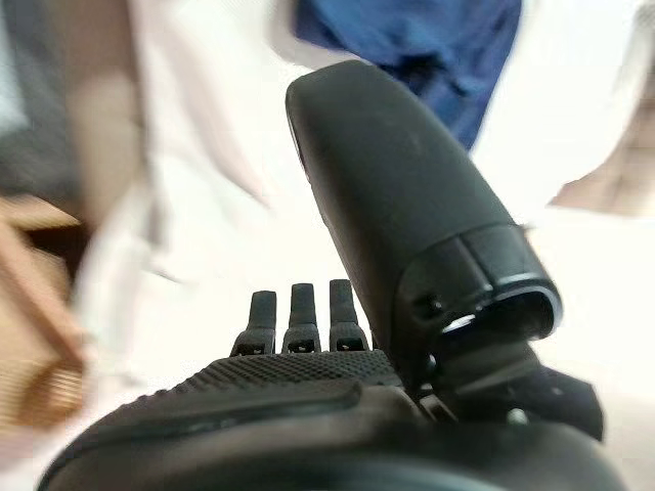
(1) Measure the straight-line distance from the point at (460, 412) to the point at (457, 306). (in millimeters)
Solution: roughly 18 mm
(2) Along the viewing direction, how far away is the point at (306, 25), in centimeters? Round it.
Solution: roughly 33 cm
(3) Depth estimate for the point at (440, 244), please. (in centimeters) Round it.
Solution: roughly 6 cm
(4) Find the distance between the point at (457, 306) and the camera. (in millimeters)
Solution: roughly 51 mm
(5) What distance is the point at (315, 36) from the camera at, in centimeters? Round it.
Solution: roughly 33 cm
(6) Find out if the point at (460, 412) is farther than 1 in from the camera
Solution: yes
